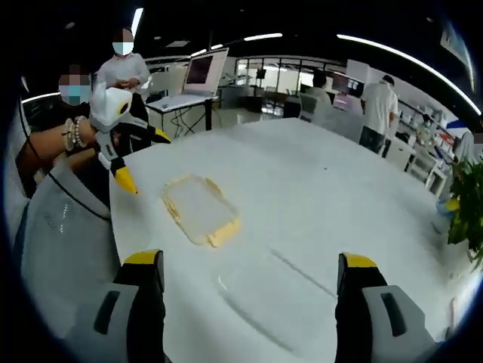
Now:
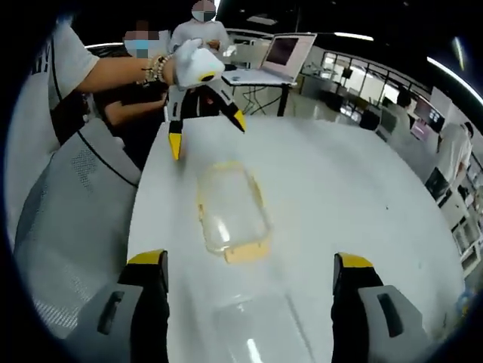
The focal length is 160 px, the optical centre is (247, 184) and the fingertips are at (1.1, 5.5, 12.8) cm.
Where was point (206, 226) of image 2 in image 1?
[184, 226]
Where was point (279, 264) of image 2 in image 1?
[256, 233]
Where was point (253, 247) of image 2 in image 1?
[229, 226]
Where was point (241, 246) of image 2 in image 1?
[220, 229]
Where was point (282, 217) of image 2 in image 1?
[242, 200]
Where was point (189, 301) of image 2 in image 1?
[191, 287]
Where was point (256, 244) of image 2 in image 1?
[230, 224]
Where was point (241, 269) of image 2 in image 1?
[226, 247]
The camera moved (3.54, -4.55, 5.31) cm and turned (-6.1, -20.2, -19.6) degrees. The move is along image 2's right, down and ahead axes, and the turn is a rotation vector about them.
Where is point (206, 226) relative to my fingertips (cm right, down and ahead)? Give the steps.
Match in image 1: (184, 226)
Lens distortion: small
With the camera's turn undone = (184, 226) rotated by (6.1, 20.2, 19.6) degrees = (236, 194)
Disparity in y = 194 − 226 = -32 px
Pixels from centre = 194 − 184 = 10 px
Depth = (focal length × move down − pixels from centre × move ahead) / disparity = (160 × (-4.55) − 10 × 5.31) / (-32) = (-728 − 53.1) / (-32) = -781.1 / (-32) = 24.4 cm
Right of the camera ≈ -6.6 cm
Down from the camera ≈ 6.7 cm
From the fingertips = (right, down, depth) − fingertips = (-6.6, 6.7, 24.4) − (1.1, 5.5, 12.8) = (-7.7, 1.2, 11.6) cm
Between the fingers? no
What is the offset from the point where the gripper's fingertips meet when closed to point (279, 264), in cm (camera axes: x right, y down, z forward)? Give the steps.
Match in image 1: (256, 233)
Lens distortion: too large to triangulate
Depth ≈ 21.1 cm
Right of the camera ≈ 4.6 cm
Down from the camera ≈ 11.7 cm
From the fingertips = (right, down, depth) − fingertips = (4.6, 11.7, 21.1) − (1.1, 5.5, 12.8) = (3.5, 6.2, 8.3) cm
Between the fingers? no
